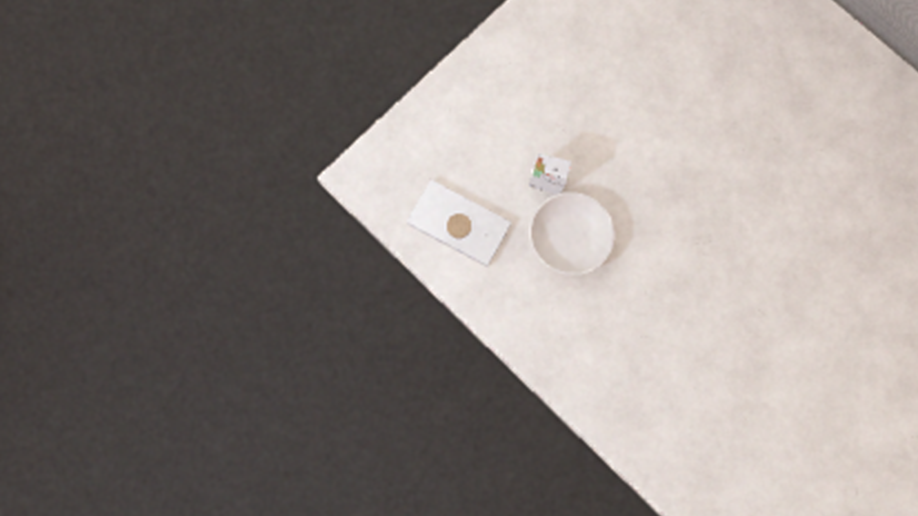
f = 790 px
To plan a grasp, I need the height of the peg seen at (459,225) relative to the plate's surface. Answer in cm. 0.7 cm
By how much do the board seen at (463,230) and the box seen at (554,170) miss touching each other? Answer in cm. 6.1 cm
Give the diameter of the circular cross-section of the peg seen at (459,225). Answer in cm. 3.4 cm
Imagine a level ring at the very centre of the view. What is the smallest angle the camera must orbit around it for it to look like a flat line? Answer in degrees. 76 degrees
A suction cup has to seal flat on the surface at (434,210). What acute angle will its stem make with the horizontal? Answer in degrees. 89 degrees
